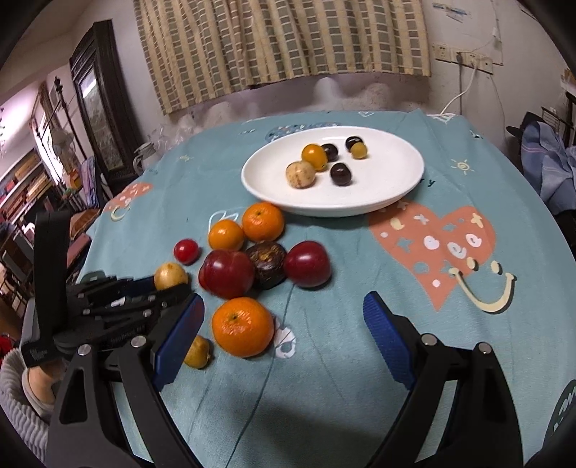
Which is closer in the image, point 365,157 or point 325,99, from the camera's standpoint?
point 365,157

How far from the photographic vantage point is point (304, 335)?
15.5 cm

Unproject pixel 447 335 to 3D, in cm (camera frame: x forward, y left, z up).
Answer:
(12.0, -12.2, -7.5)

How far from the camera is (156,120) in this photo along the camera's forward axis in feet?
3.980

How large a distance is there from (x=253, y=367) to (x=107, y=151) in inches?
75.52

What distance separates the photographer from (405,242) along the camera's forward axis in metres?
0.196

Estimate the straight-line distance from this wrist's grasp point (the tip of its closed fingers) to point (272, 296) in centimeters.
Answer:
6.1

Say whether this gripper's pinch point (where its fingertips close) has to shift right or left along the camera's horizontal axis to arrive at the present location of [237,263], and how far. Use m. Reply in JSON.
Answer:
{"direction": "left", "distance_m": 0.036}

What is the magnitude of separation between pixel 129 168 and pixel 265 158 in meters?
1.471

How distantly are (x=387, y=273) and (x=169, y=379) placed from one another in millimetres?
177

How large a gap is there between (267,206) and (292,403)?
18.4cm

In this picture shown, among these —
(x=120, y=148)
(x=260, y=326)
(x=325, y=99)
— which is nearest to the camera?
(x=260, y=326)

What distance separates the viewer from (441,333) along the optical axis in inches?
4.85

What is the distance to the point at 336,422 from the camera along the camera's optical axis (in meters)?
0.102

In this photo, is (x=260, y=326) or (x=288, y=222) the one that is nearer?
(x=260, y=326)

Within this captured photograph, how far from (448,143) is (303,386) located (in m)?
0.446

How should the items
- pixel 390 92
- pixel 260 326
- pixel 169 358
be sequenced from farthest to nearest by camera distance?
pixel 390 92 > pixel 260 326 > pixel 169 358

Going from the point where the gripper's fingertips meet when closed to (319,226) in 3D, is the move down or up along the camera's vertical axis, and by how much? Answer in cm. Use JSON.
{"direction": "up", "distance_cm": 4.6}

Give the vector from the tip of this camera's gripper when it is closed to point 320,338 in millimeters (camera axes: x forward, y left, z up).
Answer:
(21, -25, -40)

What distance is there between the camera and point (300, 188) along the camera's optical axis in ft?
0.964

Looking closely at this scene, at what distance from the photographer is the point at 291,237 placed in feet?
0.768

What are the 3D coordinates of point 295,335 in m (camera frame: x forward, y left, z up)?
(0.157, -0.008, -0.076)

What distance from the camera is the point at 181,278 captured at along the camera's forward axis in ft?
0.664

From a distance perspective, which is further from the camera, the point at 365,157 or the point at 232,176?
the point at 232,176

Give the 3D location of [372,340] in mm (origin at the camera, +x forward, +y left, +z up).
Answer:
(138, -64, -76)

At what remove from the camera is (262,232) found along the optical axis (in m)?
0.223

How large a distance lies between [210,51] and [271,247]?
1.096 m
